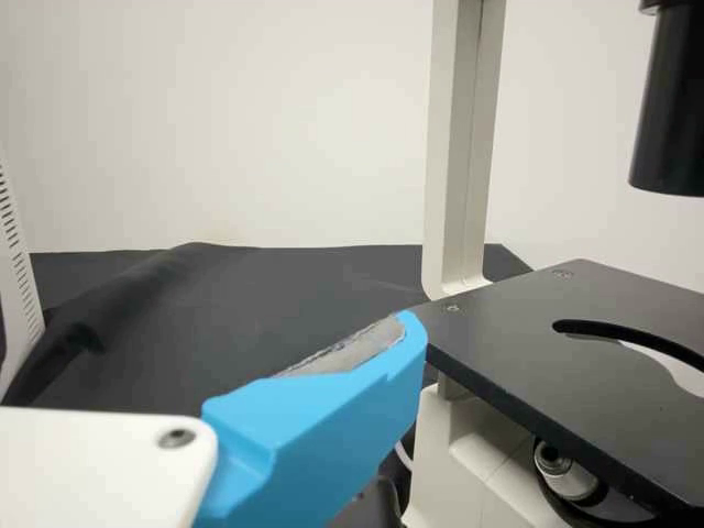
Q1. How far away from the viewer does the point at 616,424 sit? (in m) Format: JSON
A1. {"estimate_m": 0.19}

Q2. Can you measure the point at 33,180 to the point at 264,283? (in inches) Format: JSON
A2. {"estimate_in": 25}

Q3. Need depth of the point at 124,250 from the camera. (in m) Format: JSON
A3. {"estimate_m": 1.14}

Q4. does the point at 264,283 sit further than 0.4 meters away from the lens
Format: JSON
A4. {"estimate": true}

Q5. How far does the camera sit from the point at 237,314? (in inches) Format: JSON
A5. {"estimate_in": 29}

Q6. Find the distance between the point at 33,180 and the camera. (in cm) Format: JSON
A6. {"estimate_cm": 110}

